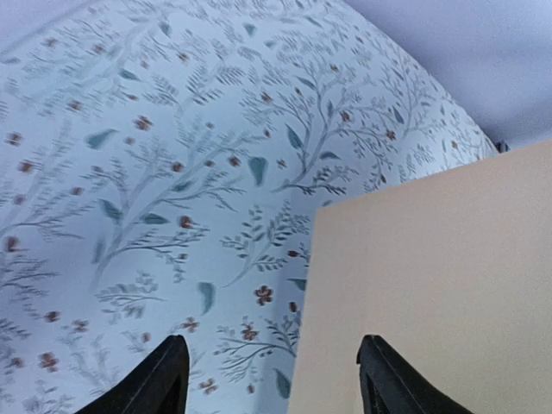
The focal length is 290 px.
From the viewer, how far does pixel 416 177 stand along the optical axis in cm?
36.8

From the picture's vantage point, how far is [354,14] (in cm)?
49.1

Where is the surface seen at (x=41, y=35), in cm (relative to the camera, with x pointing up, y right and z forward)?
(21.7, -30.1, 25.6)

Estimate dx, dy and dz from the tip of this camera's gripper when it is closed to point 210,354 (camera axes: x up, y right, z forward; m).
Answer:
(-0.072, -0.052, 0.121)

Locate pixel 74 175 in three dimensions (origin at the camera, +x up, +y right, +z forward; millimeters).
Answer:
(25, -181, 225)

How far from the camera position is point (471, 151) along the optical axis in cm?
45.6

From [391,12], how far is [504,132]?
0.376 meters

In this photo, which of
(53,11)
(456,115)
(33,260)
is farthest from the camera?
(456,115)

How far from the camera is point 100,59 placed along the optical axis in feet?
0.897

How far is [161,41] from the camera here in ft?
1.014

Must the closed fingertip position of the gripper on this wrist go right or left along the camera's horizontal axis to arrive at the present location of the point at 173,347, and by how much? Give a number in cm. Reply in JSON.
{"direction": "left", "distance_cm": 3.2}

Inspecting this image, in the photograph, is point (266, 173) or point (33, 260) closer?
point (33, 260)

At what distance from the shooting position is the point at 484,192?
0.493 feet

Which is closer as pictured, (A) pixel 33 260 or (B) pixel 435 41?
(A) pixel 33 260

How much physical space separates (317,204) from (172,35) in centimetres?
27.6

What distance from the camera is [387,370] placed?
6.9 centimetres

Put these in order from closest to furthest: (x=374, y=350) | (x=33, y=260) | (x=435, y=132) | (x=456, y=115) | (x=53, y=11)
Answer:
(x=374, y=350)
(x=33, y=260)
(x=53, y=11)
(x=435, y=132)
(x=456, y=115)

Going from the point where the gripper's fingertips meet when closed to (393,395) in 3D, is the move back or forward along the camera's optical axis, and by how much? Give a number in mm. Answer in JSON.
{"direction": "back", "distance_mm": 31}

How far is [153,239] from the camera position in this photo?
0.233 metres

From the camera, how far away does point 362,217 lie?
0.224 metres

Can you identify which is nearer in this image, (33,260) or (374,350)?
(374,350)

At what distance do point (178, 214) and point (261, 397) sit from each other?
0.175 m

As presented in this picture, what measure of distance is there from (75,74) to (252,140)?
0.719 ft

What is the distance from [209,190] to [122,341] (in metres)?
0.153

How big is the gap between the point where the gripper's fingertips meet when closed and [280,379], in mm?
165

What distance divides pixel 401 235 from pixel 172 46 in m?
0.325

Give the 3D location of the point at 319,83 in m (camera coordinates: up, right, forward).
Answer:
(0.160, 0.061, 0.368)
